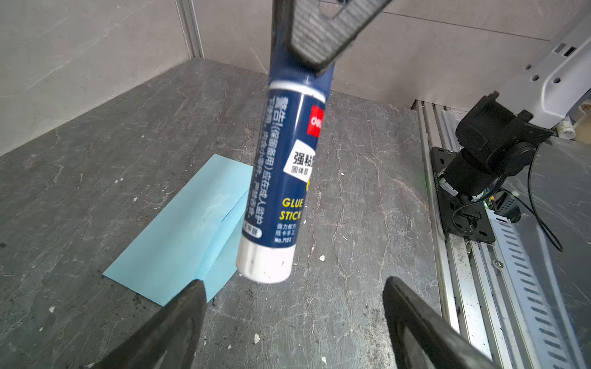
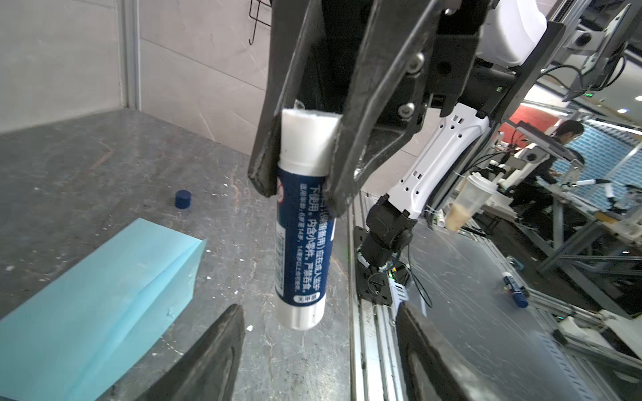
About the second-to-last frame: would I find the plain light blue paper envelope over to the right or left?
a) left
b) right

a

